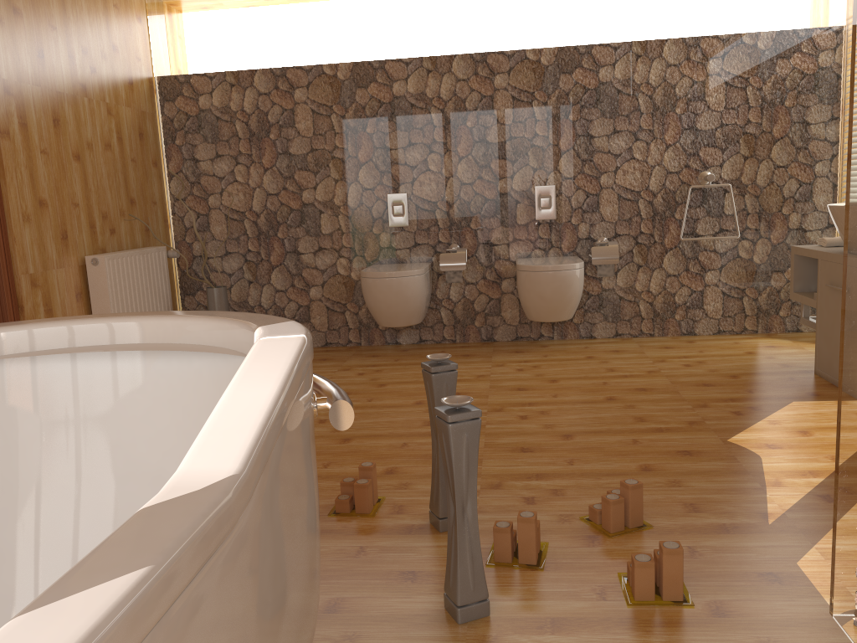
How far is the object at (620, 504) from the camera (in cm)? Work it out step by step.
Edge pixels: (580, 518), (642, 504)
Actual size ≈ 17.2 cm
Size in the image = √((642 - 580)² + (518 - 504)²) = 64 px
Focal length ≈ 740 px
Depth = focal length × actual size / size in the image = 740 × 17.2 / 64 = 198.9 cm
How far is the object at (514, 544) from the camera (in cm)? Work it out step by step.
Edge pixels: (490, 549), (547, 549)
Actual size ≈ 14.4 cm
Size in the image = 547 - 490 = 57 px
Depth = focal length × actual size / size in the image = 740 × 14.4 / 57 = 186.9 cm
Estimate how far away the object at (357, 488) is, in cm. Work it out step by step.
Edge pixels: (335, 498), (383, 498)
Actual size ≈ 14.2 cm
Size in the image = 383 - 335 = 48 px
Depth = focal length × actual size / size in the image = 740 × 14.2 / 48 = 218.9 cm
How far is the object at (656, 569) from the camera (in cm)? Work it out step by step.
Edge pixels: (619, 573), (683, 573)
Actual size ≈ 14.2 cm
Size in the image = 683 - 619 = 64 px
Depth = focal length × actual size / size in the image = 740 × 14.2 / 64 = 164.2 cm
